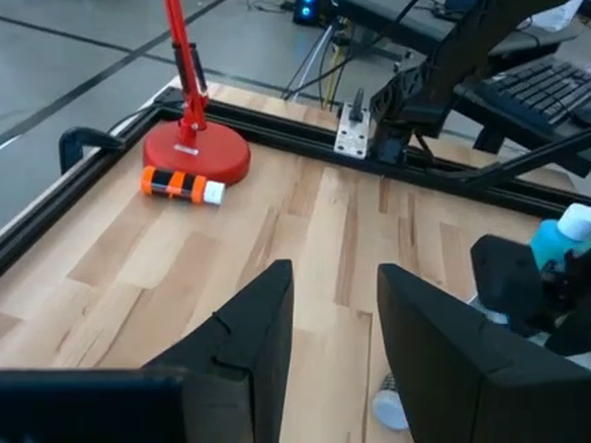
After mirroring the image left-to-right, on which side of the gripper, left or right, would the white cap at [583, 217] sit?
Left.
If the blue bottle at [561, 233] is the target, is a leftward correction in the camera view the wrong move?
Yes.
